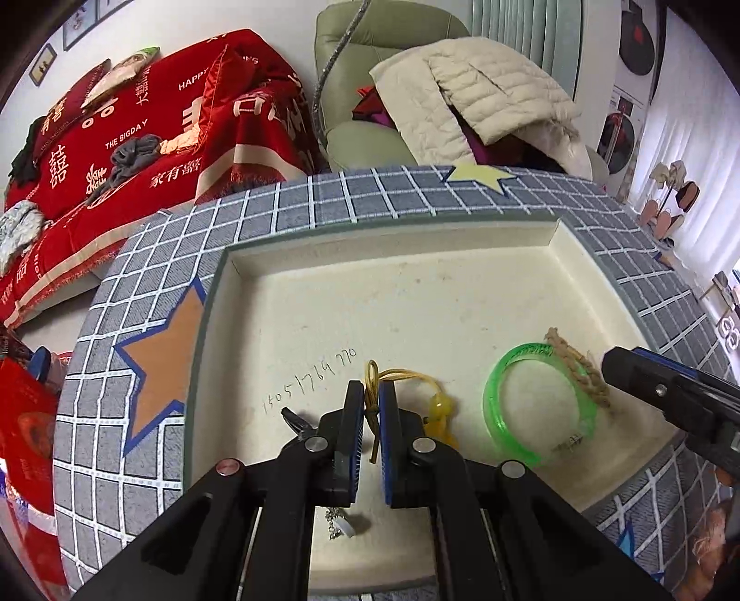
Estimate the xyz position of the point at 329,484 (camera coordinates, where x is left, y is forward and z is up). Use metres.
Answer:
(0.011, 0.062, -0.042)

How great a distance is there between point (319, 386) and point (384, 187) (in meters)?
0.236

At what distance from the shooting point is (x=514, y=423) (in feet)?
0.455

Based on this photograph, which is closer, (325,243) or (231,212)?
(325,243)

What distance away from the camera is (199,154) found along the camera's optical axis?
0.700 meters

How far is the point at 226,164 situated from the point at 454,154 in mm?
596

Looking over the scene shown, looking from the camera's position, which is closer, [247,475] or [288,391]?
[247,475]

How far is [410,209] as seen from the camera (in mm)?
269

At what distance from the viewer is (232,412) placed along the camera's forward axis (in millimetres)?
145

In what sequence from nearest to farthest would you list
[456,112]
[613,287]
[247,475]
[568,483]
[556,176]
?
[247,475] → [568,483] → [613,287] → [556,176] → [456,112]

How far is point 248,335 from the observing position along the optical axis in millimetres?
179

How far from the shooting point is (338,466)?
0.068 m

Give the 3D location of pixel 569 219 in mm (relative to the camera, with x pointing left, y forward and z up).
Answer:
(-237, 272, 117)

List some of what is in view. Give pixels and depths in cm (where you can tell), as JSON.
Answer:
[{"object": "rope bracelet", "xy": [578, 370]}, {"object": "black clip", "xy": [294, 419], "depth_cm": 13.8}, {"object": "green bangle", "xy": [509, 402]}, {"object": "cream tray", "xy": [416, 296], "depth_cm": 19.7}, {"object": "yellow cord bracelet", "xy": [400, 374]}]

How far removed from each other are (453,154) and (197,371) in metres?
0.555

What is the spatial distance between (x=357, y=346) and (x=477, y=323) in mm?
80

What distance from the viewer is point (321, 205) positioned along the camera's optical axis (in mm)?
278

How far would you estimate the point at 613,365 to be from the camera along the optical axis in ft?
0.336
